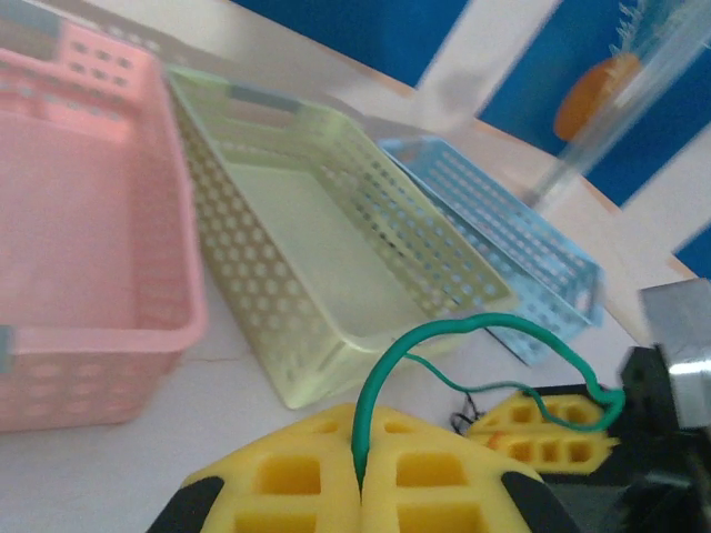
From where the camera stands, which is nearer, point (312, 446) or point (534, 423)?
point (312, 446)

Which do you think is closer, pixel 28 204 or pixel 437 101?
pixel 28 204

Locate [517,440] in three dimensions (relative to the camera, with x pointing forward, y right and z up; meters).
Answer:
(0.202, 0.075, -0.081)

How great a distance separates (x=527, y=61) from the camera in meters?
0.61

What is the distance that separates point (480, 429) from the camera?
0.702ft

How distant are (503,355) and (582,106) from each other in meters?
0.51

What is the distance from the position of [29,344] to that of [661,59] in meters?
0.89

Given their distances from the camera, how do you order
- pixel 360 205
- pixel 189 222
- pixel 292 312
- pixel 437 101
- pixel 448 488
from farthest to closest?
pixel 437 101, pixel 360 205, pixel 292 312, pixel 189 222, pixel 448 488

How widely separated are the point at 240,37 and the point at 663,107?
26.69 inches

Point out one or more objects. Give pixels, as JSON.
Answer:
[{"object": "green cable", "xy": [478, 323]}]

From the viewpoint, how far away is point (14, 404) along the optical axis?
0.17 metres

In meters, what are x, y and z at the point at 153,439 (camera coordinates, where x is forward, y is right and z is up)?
(0.219, -0.102, -0.088)

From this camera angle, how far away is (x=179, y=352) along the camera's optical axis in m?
0.17

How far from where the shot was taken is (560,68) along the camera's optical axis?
64.6 cm

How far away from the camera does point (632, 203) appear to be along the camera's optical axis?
0.73m

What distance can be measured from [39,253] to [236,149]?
21.9 cm

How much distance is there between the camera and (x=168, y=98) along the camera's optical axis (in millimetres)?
307

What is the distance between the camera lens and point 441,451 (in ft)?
0.23
